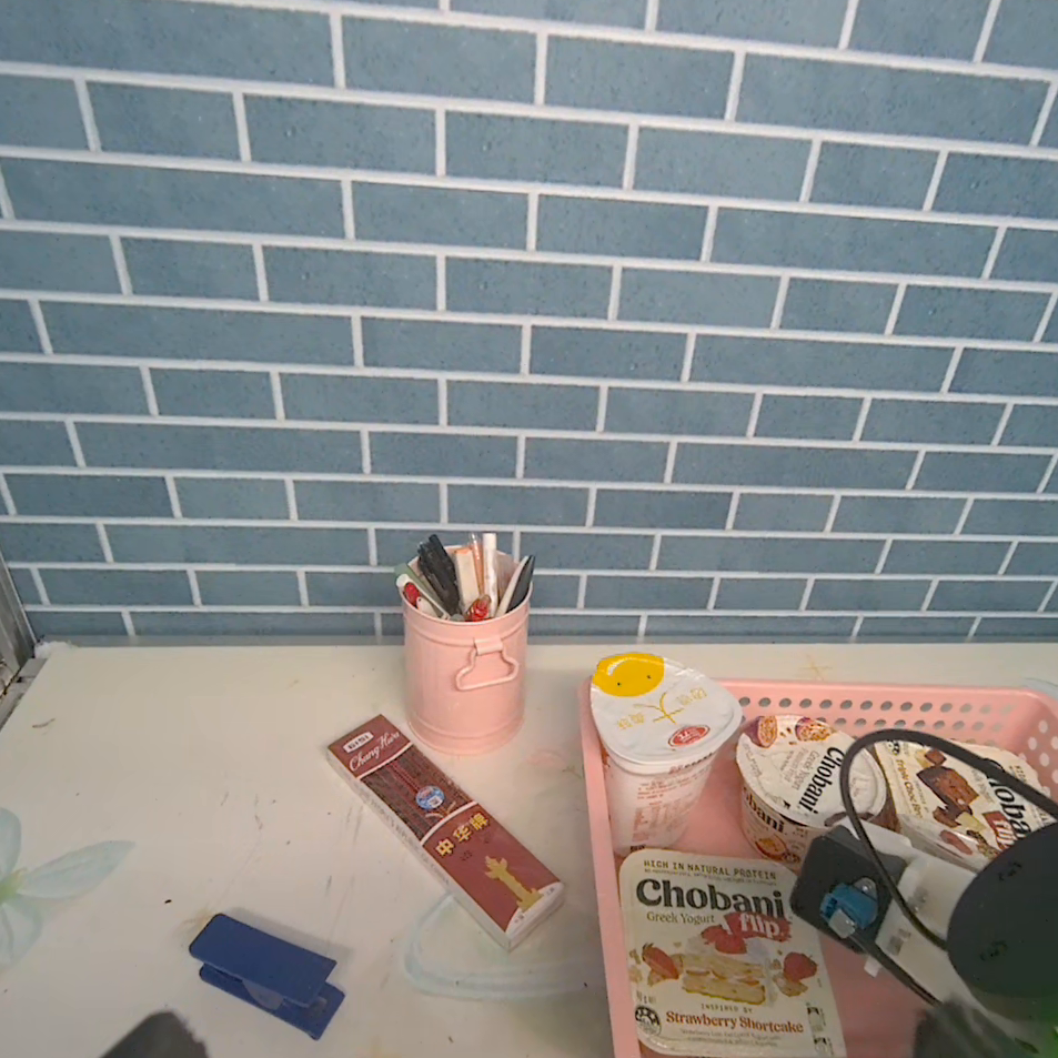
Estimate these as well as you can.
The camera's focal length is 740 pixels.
Of the pink pen holder and the blue clip at (258, 966), which one is farther from the camera?
pink pen holder
open gripper how much for the pink pen holder? (in cm) Number only.
8.5
Find the real distance, not the image one, between the pink pen holder at (464, 661) and the blue clip at (258, 966). (in cm) Number only.
20.6
